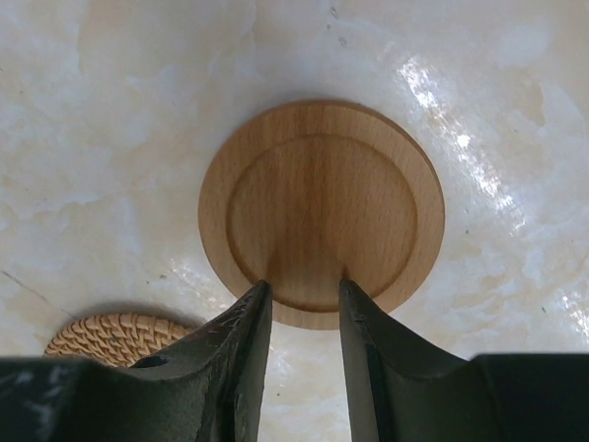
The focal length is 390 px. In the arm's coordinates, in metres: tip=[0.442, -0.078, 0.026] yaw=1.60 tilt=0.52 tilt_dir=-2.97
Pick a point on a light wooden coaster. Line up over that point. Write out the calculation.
Light wooden coaster: at (321, 192)
Spot straight below the gripper: (307, 285)
Offset right in the image ≈ 0.005 m
Offset up in the image ≈ 0.038 m
Image right, in the arm's axes = (cos(yaw), sin(yaw)) = (cos(1.60), sin(1.60)) = (-0.029, 1.000)
Image up, in the arm's axes = (-sin(yaw), cos(yaw)) = (-1.000, -0.029)
Move = offset right * image right + offset up * image up = 0.005 * (-0.029, 1.000) + 0.038 * (-1.000, -0.029) = (-0.038, 0.004) m
Target = tip + move = (0.442, -0.078) + (-0.038, 0.004) = (0.404, -0.074) m
Length of the move = sqrt((-0.038)^2 + 0.004^2) = 0.038 m
Lined up to begin with (within 0.02 m)? 0.038 >= 0.02, so no
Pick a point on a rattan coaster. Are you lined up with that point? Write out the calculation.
Rattan coaster: at (114, 339)
Spot straight below the gripper: (307, 285)
Offset right in the image ≈ -0.084 m
Offset up in the image ≈ -0.029 m
Image right, in the arm's axes = (cos(yaw), sin(yaw)) = (cos(1.60), sin(1.60)) = (-0.029, 1.000)
Image up, in the arm's axes = (-sin(yaw), cos(yaw)) = (-1.000, -0.029)
Move = offset right * image right + offset up * image up = -0.084 * (-0.029, 1.000) + (-0.029) * (-1.000, -0.029) = (0.031, -0.083) m
Target = tip + move = (0.442, -0.078) + (0.031, -0.083) = (0.473, -0.161) m
Length of the move = sqrt(0.031^2 + (-0.083)^2) = 0.089 m
Lined up (within 0.02 m)? 0.089 >= 0.02, so no
